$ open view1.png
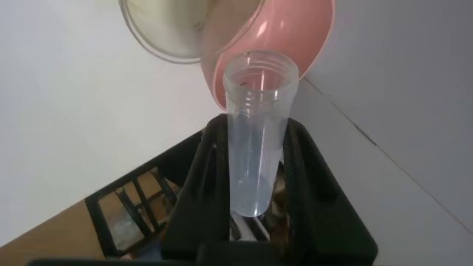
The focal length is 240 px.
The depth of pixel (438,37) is 9.1 inches.
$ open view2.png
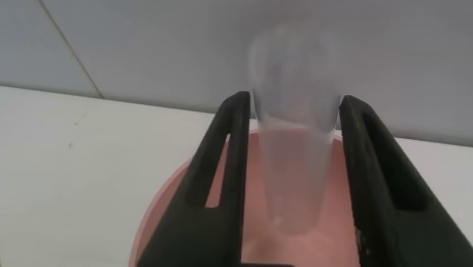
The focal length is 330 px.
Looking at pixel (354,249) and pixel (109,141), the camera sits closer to pixel (354,249).
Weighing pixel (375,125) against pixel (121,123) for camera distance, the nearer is pixel (375,125).
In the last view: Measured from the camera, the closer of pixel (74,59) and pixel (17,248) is pixel (17,248).
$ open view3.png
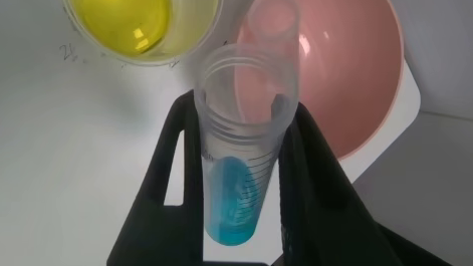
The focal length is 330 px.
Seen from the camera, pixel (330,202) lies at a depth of 3.3 inches.
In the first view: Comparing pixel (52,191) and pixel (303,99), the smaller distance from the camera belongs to pixel (52,191).
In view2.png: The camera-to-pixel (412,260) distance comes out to 2.5 inches.
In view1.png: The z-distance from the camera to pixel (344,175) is 20.1 inches.
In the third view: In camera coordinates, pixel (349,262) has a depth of 2.8 inches.
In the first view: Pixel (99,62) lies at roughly 8.5 inches from the camera.
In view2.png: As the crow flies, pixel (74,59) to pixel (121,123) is 2.8 inches.
